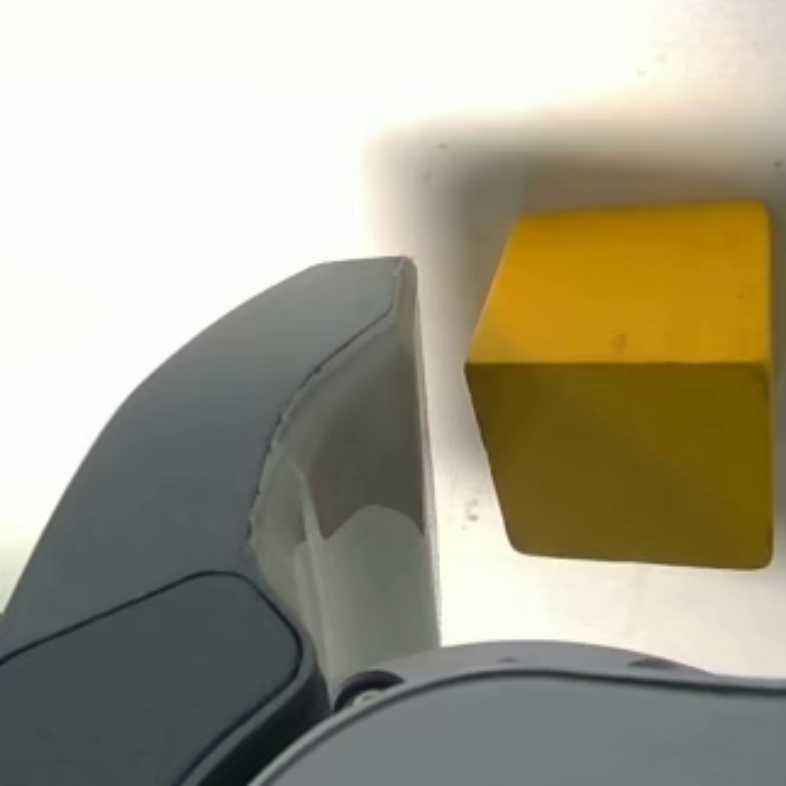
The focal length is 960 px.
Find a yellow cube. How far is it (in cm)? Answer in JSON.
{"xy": [630, 382], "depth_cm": 11.9}
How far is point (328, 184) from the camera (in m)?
0.17
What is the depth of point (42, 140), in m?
0.18
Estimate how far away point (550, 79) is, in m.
0.14
